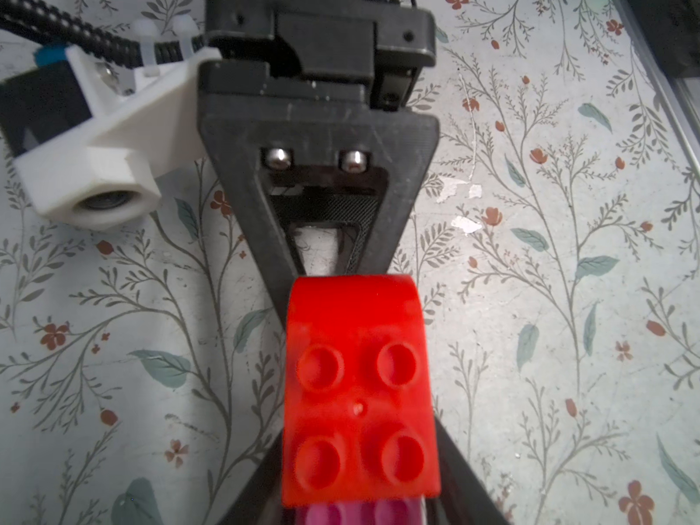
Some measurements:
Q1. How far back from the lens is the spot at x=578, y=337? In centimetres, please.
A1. Roughly 16.0 centimetres.

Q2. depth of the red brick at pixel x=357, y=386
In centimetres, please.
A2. Roughly 6.5 centimetres.

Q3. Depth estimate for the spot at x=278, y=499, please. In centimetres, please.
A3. Roughly 6.4 centimetres.

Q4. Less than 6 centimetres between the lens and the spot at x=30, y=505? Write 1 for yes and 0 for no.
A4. 0

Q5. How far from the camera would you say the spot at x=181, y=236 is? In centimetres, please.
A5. Roughly 17.3 centimetres.

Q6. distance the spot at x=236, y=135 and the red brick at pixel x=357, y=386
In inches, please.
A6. Roughly 2.8 inches.

